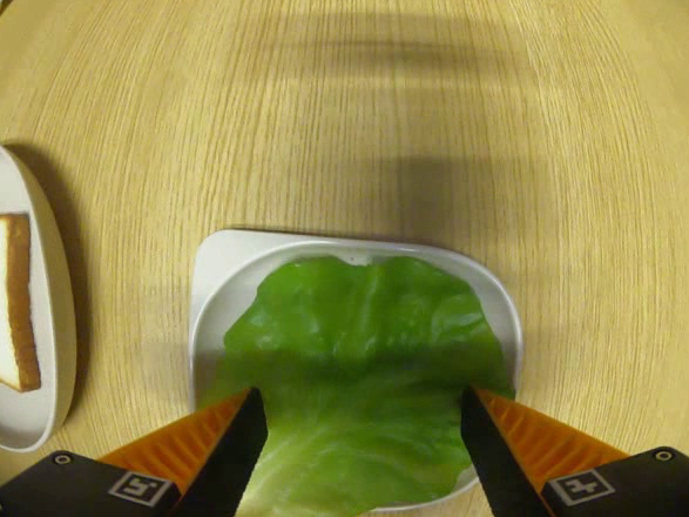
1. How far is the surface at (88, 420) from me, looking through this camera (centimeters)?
16.6
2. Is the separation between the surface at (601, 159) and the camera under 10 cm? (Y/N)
N.
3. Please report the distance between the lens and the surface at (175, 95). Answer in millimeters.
175
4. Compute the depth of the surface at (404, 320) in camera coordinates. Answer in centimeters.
15.1
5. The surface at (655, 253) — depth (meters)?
0.162
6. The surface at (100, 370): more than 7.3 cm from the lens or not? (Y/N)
Y.
